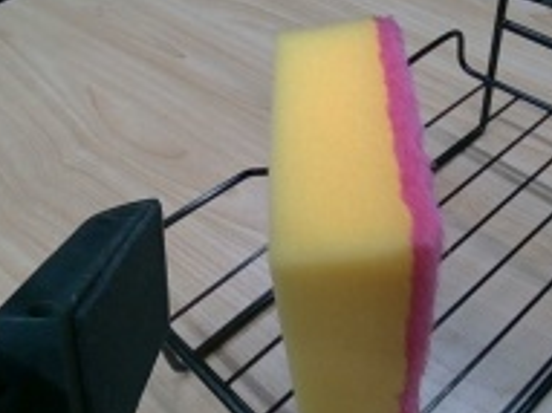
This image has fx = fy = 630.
Distance from the spot at <371, 122> to the spot at <293, 7>? (in cm) Leave out the unit.
=> 33.3
Give the pixel coordinates of the yellow sponge.
=> <342, 267>
Estimate the distance that separates the spot at <351, 174> and the spot at <114, 374>. (in cm) Leave out the unit.
=> 5.3
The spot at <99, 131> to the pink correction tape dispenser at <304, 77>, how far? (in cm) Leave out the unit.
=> Not visible.
